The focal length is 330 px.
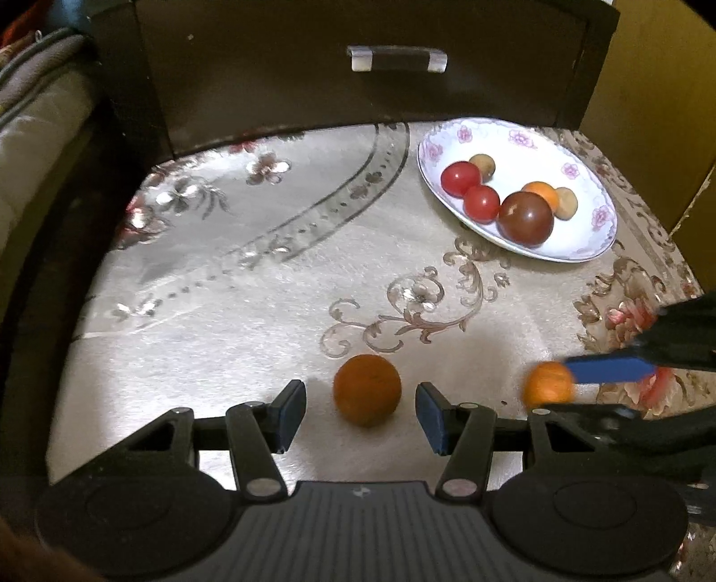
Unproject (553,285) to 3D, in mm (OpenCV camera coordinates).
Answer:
(145, -18, 218)

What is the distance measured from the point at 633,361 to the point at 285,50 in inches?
13.00

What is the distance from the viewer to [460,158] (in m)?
0.272

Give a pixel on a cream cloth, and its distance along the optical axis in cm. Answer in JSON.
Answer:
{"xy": [233, 323], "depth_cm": 19.4}

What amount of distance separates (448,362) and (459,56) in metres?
0.287

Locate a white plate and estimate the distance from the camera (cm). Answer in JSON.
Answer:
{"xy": [586, 241], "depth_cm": 21.9}

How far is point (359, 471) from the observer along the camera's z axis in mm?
155

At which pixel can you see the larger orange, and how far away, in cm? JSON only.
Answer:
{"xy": [367, 389], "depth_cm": 15.2}

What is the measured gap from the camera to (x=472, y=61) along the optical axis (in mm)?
249

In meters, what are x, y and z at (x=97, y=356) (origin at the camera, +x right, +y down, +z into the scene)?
(-0.169, 0.029, 0.164)

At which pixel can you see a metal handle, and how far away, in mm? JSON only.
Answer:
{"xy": [398, 58], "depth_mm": 230}

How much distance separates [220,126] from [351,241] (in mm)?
184

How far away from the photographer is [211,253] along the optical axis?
22.0cm

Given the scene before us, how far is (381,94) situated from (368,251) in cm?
17.6

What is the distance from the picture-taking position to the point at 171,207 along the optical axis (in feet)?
0.798

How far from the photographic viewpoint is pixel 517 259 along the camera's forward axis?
0.230m

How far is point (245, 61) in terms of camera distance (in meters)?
0.216

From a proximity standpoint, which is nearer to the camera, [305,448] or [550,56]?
[305,448]

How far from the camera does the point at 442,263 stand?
0.226 metres

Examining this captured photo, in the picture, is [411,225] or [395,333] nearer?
[395,333]

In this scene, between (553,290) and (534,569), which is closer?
(534,569)
